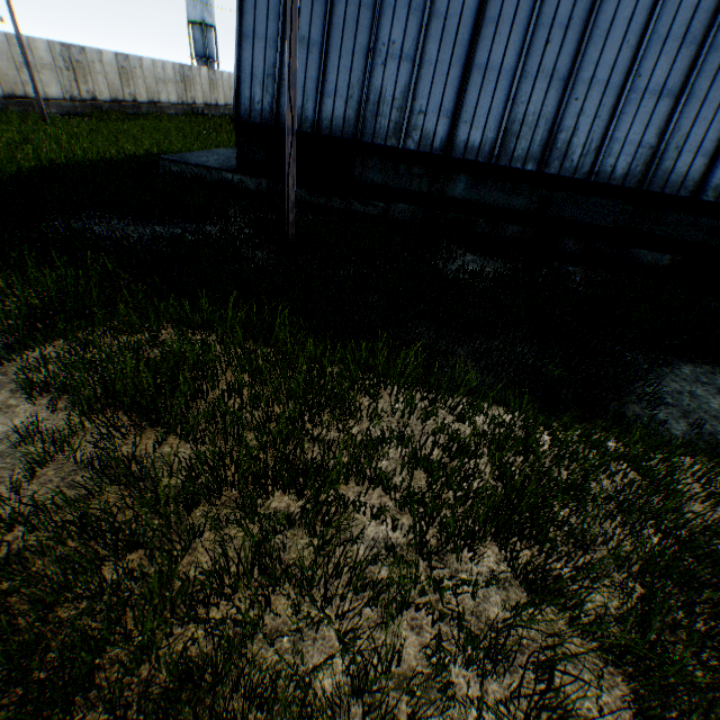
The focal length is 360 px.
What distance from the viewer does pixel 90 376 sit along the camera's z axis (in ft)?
14.4

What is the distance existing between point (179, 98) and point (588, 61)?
34173mm

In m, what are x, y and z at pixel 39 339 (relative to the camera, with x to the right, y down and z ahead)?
(-4.57, -0.30, 5.14)

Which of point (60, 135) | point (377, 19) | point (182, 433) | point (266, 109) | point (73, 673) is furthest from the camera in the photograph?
point (60, 135)

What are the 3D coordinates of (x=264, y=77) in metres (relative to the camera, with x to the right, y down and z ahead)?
(-3.06, -9.12, 11.60)

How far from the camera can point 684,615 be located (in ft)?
10.3

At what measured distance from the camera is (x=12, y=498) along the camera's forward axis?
2.99 metres

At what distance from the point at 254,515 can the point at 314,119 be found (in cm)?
1255

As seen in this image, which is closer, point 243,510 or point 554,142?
point 243,510

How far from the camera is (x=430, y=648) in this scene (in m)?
2.77

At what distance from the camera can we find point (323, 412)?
14.1 ft

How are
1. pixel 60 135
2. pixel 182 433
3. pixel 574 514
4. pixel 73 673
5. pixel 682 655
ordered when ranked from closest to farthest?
pixel 73 673, pixel 682 655, pixel 574 514, pixel 182 433, pixel 60 135

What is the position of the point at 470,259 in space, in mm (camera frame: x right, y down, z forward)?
(3194, -2902, 10375)

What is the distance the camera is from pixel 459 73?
1052cm

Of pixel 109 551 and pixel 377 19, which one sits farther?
pixel 377 19

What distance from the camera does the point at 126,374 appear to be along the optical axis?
3947 millimetres

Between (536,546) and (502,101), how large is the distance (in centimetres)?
1195

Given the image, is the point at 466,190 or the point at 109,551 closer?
the point at 109,551

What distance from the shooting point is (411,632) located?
2.84 meters

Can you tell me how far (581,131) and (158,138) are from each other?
16.9 m

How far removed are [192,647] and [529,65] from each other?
14.1 metres

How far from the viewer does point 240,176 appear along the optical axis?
12.8 metres

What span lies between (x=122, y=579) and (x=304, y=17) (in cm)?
1446
